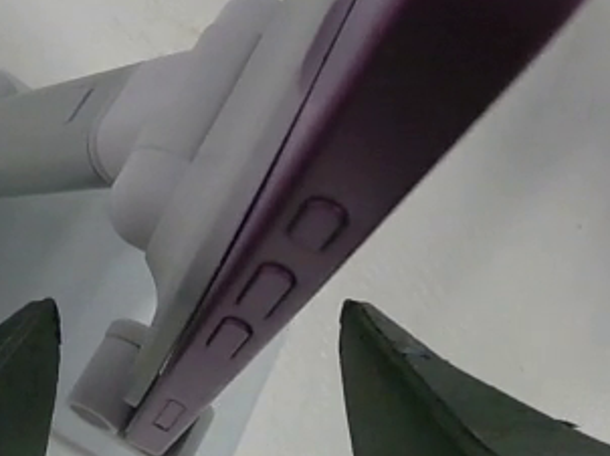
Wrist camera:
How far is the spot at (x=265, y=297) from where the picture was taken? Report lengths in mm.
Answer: The spot at (x=265, y=297) has a depth from the camera of 80 mm.
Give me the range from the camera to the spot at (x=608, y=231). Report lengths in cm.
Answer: Looking through the camera, the spot at (x=608, y=231) is about 35.0 cm away.
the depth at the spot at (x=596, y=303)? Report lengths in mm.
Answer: The z-distance from the camera to the spot at (x=596, y=303) is 334 mm.
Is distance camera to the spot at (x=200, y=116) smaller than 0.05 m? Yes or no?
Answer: no
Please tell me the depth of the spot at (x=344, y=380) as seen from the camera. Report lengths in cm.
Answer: Seen from the camera, the spot at (x=344, y=380) lies at a depth of 14.5 cm.
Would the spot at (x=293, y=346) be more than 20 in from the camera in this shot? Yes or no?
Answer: no
